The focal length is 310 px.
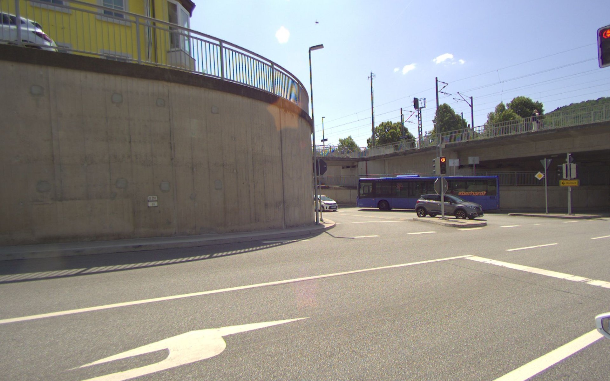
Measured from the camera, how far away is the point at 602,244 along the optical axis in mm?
9223

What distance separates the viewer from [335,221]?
16.7 meters

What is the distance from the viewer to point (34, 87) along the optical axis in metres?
7.26

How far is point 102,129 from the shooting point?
794cm

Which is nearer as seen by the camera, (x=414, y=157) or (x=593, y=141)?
(x=593, y=141)

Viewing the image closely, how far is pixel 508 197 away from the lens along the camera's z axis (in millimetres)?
28700

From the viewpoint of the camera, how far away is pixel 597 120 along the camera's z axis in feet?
72.8

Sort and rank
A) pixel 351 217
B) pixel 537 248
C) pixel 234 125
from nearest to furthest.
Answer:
pixel 537 248 < pixel 234 125 < pixel 351 217

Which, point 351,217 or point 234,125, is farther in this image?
point 351,217

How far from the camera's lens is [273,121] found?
11.9m

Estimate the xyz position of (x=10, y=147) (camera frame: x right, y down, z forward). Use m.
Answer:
(-6.67, -0.99, 7.03)

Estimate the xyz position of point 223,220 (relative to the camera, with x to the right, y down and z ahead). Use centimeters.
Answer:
(-266, 83, 989)

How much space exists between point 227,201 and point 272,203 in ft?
6.93

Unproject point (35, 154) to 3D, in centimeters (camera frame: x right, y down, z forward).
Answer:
(-631, -85, 727)

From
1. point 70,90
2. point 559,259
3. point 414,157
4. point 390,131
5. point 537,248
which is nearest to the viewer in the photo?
point 559,259

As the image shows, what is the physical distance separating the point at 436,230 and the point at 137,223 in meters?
10.1

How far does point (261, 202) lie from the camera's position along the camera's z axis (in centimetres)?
1117

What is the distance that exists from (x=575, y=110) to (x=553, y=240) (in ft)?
64.2

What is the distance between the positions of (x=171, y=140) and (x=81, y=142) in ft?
6.74

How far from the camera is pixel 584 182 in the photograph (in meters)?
28.9

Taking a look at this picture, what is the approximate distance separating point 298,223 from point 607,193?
1329 inches

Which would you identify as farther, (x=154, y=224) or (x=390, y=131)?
(x=390, y=131)

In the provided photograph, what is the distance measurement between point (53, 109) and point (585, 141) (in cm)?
3308
